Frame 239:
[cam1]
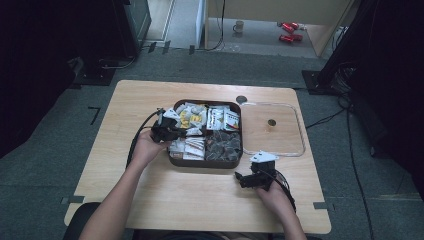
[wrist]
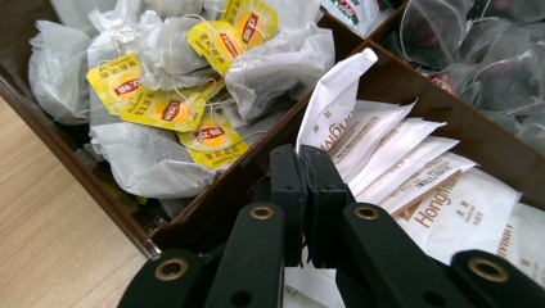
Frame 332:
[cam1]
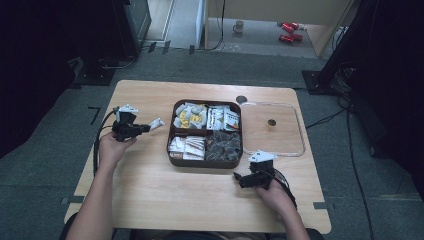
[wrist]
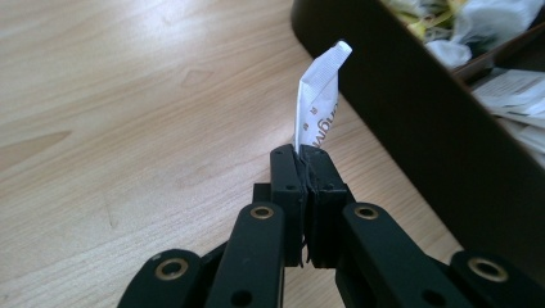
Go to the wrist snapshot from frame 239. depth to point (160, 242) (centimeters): 8.8
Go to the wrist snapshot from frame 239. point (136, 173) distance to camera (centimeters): 10.2
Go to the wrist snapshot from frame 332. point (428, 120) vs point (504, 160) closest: point (504, 160)
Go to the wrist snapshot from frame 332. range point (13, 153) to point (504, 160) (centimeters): 22.7
